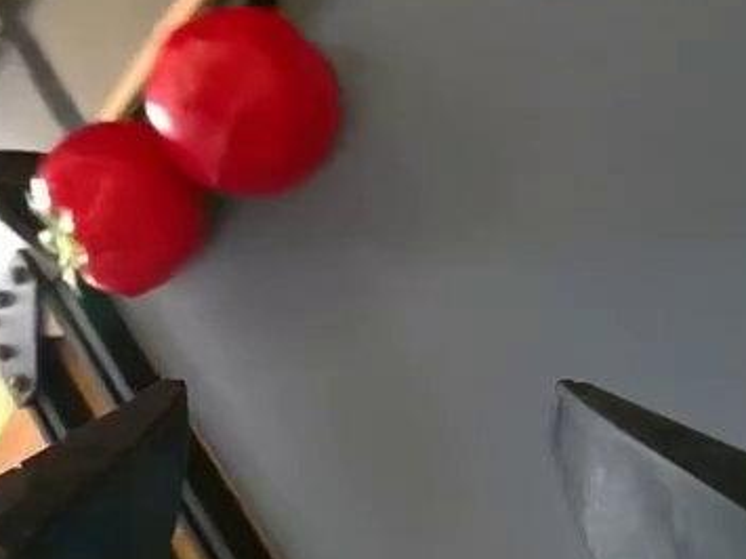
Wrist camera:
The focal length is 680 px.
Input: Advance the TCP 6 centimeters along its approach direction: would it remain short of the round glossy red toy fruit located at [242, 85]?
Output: Yes.
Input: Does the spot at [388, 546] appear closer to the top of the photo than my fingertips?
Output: No.
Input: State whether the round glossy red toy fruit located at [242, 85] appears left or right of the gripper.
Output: For the round glossy red toy fruit located at [242, 85], it's left.
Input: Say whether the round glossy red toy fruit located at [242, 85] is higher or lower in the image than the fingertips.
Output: The round glossy red toy fruit located at [242, 85] is higher in the image.
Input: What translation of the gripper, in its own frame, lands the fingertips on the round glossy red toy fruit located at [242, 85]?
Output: In gripper coordinates, the offset from the fingertips to the round glossy red toy fruit located at [242, 85] is 3.4 centimeters to the left, 4.2 centimeters up and 14.5 centimeters forward.
